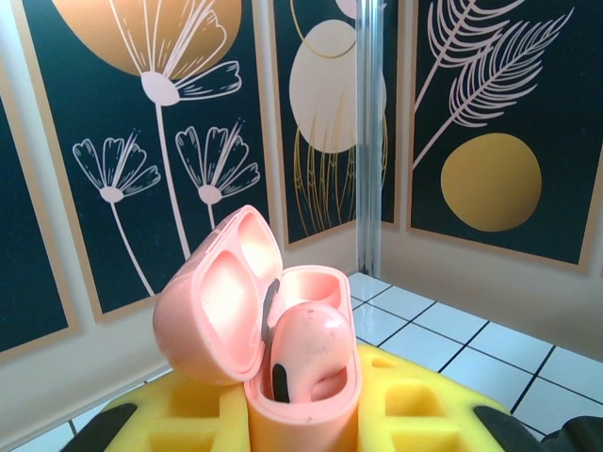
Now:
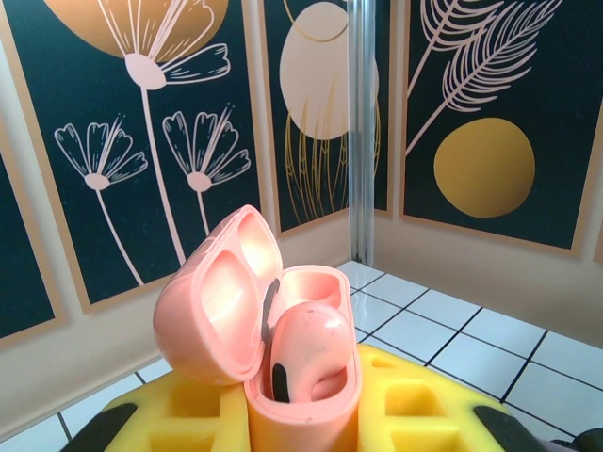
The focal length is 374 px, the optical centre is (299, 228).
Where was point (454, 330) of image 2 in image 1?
[461, 344]
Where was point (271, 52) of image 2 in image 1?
[281, 68]
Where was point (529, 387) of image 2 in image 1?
[536, 403]
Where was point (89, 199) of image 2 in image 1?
[103, 211]
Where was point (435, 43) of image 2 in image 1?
[442, 60]
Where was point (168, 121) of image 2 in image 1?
[180, 135]
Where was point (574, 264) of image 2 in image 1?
[581, 279]
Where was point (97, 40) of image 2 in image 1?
[114, 58]
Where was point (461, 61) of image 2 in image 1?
[467, 78]
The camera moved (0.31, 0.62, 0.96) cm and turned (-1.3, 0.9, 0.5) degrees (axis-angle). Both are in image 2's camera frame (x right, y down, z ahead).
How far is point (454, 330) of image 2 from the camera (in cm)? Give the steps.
In image 1: (461, 344)
Lens distortion: small
Without the rotation = (461, 344) rotated by (1.3, -0.9, -0.5) degrees = (454, 333)
Shift in y = 333 - 330 = 3 px, too small to triangulate
Depth by eye ~ 59.4 cm
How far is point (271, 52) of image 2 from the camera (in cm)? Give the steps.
In image 1: (281, 68)
Lens distortion: small
Without the rotation = (281, 68) rotated by (1.3, -0.9, -0.5) degrees = (273, 58)
Shift in y = 58 - 52 = 6 px, too small to triangulate
Depth by eye ~ 62.9 cm
